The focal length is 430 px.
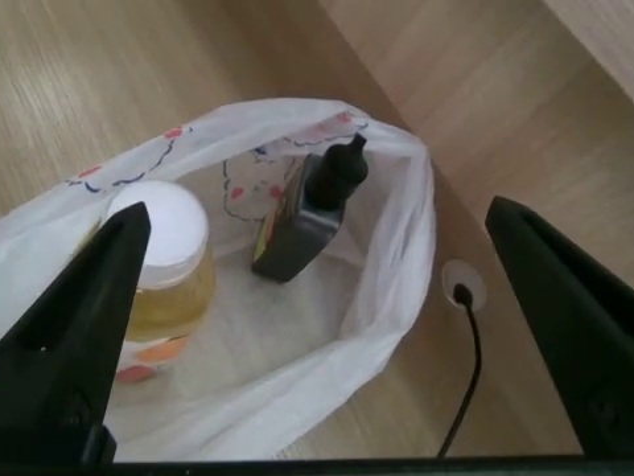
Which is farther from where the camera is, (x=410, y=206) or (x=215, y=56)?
(x=215, y=56)

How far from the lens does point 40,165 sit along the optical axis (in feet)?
1.141

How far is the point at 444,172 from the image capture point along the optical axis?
1.647ft

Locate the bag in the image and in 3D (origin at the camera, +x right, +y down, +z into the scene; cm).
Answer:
(403, 304), at (6.1, 4.7, 31.2)

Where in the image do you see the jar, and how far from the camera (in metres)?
[164,265], 0.181 metres

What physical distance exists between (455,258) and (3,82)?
490 millimetres

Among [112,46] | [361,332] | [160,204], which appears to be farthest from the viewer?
[112,46]

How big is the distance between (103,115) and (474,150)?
14.87 inches

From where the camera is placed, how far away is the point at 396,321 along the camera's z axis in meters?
0.307

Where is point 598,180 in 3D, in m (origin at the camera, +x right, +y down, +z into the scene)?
(0.243, -0.050, 0.392)

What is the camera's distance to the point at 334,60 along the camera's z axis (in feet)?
1.768

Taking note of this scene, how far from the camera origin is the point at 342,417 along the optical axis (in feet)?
1.216

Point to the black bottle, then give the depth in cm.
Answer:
[304,226], 29.6 cm

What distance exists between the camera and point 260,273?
0.362 m

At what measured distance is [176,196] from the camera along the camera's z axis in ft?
0.637

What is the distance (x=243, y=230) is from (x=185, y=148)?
132mm

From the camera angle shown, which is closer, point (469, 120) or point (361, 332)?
point (361, 332)

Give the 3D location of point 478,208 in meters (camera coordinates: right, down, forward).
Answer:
(0.176, -0.032, 0.487)

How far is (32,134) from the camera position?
1.170ft

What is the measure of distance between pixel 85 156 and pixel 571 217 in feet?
1.473
